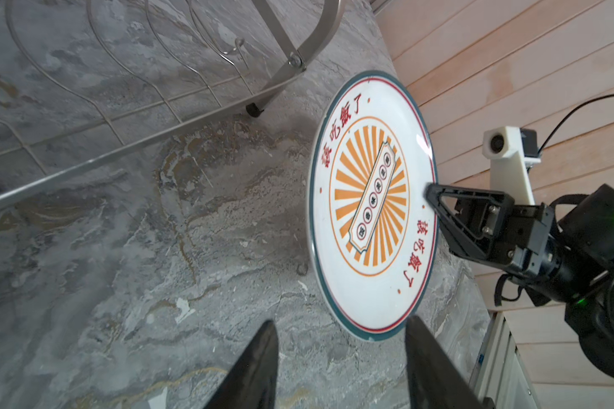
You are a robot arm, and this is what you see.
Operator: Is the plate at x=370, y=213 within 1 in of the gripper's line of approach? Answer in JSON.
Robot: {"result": false}
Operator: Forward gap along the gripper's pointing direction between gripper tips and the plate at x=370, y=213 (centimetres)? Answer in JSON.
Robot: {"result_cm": 11.1}
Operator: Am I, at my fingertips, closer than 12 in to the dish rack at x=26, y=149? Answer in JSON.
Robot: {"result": true}
